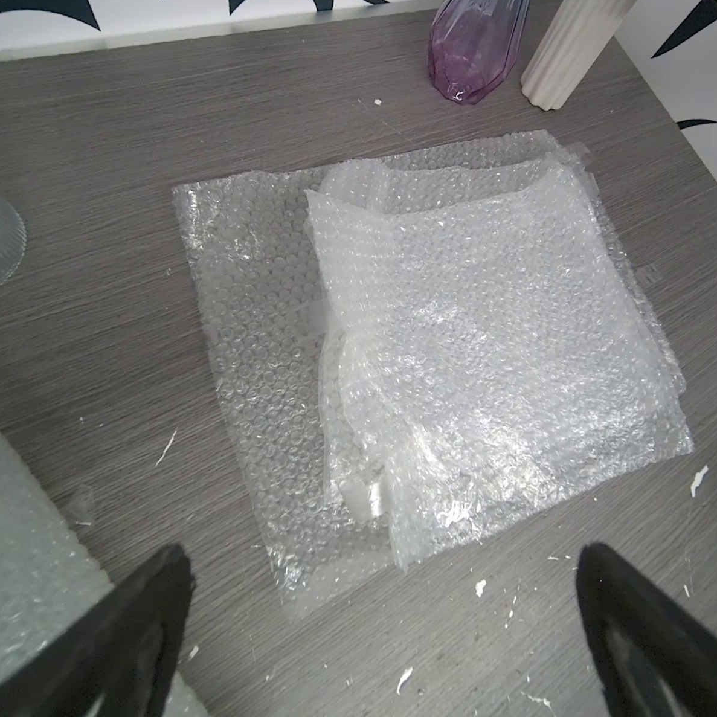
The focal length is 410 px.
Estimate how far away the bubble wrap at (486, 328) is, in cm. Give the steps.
Physical size ~ 29.6 cm
Edge pixels: (432, 174), (549, 506)
Size in the image = sqrt((549 - 432)**2 + (506 - 174)**2) = 352 px
Depth = focal length * physical size / size in the image = 410 * 29.6 / 352 = 34.5 cm
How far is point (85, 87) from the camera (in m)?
0.346
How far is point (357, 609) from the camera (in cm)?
27.2
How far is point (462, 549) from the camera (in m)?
0.302
